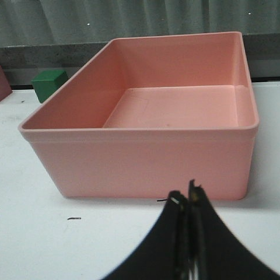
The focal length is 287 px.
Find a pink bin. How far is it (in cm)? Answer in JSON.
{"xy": [143, 157], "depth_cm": 29.2}
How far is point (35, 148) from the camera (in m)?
0.30
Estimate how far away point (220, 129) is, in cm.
26.0
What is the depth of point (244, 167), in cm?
28.8
